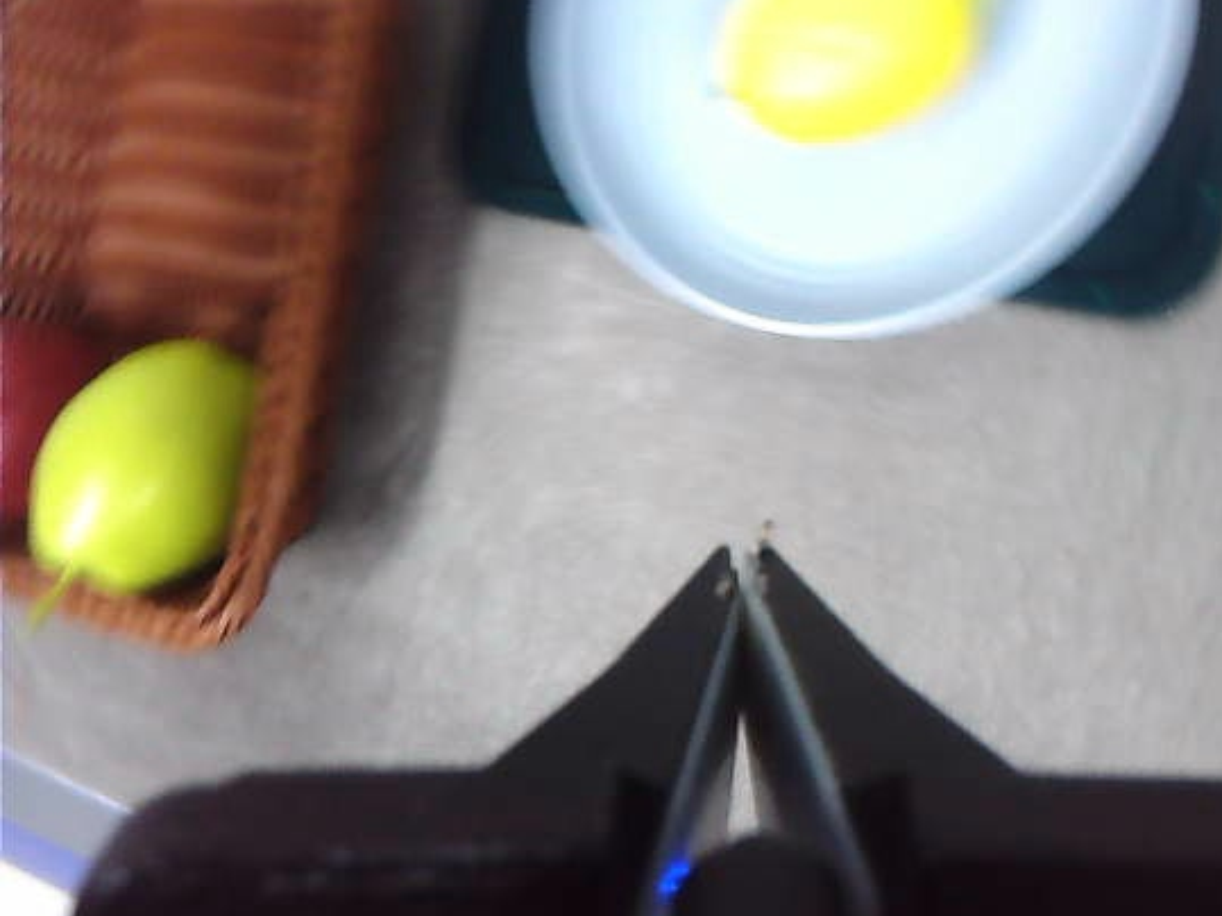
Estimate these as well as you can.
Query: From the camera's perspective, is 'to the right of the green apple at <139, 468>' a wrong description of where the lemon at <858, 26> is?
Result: No
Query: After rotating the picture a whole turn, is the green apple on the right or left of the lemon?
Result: Left
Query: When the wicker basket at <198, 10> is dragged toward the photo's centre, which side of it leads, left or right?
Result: Right
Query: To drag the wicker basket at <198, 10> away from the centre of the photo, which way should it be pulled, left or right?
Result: Left
